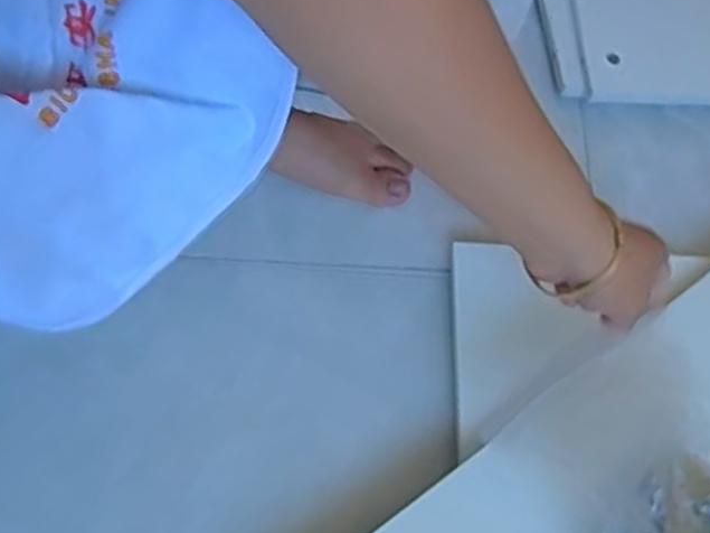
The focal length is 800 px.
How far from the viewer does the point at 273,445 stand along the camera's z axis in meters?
0.566

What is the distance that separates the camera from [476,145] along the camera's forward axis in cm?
38.7

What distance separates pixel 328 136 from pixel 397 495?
0.275 meters

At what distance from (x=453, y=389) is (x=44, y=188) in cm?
29.4

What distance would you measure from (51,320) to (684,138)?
0.525 meters

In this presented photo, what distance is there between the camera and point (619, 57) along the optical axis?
2.248 ft

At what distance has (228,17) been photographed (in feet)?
1.418

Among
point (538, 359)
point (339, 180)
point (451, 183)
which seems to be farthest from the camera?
point (339, 180)

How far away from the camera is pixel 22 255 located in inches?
16.56

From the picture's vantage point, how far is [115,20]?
43.7 centimetres

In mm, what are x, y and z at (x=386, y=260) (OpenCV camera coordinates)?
(25, -4, 621)

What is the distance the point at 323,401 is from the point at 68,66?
10.26 inches

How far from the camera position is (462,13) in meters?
0.355

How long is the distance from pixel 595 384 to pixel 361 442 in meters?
0.173

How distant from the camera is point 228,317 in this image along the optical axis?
60.0 centimetres

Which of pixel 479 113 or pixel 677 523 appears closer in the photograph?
pixel 479 113

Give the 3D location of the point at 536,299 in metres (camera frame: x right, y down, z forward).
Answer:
(0.132, 0.024, 0.573)

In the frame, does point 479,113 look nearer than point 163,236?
Yes

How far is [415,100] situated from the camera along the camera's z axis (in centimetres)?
37.1

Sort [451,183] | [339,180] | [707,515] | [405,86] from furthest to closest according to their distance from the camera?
[339,180]
[707,515]
[451,183]
[405,86]

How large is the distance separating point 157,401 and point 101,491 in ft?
0.225

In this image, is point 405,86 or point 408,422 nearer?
point 405,86

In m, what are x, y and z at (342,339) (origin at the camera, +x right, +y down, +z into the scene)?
(-0.008, 0.054, 0.594)
